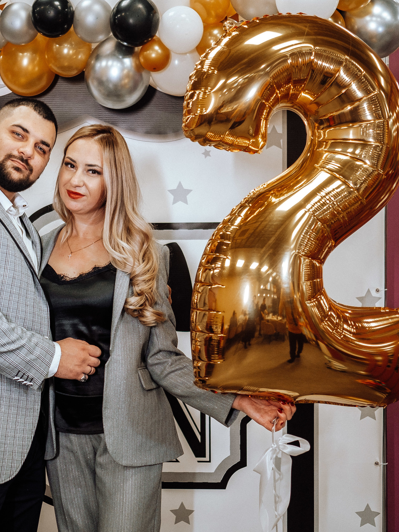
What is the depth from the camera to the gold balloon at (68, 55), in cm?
252.0
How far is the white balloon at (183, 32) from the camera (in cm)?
238.0
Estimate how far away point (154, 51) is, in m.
2.255
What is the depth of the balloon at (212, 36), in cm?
245.0
